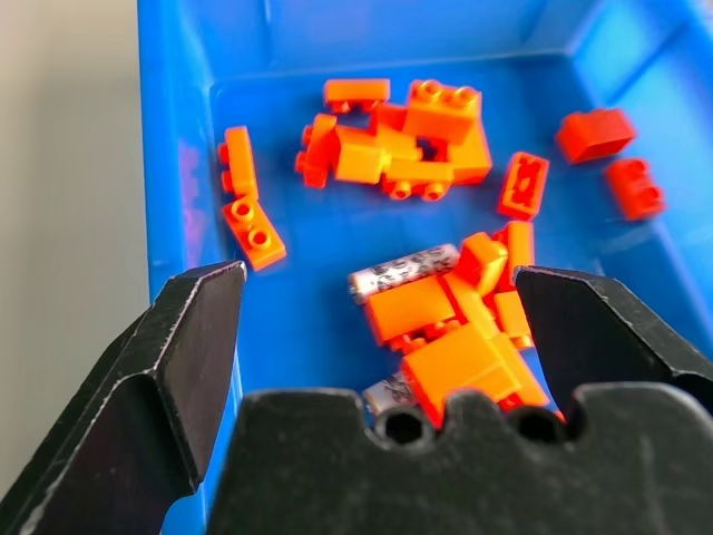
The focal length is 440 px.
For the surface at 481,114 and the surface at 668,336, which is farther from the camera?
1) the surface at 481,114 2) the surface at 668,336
1
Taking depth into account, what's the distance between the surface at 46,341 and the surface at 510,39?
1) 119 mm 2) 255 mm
2
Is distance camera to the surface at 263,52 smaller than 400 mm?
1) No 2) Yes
2
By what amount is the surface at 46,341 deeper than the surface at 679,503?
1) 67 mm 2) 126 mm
2
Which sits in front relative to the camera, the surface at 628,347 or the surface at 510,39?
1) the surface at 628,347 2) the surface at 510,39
1
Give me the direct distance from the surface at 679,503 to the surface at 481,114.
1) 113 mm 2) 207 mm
2
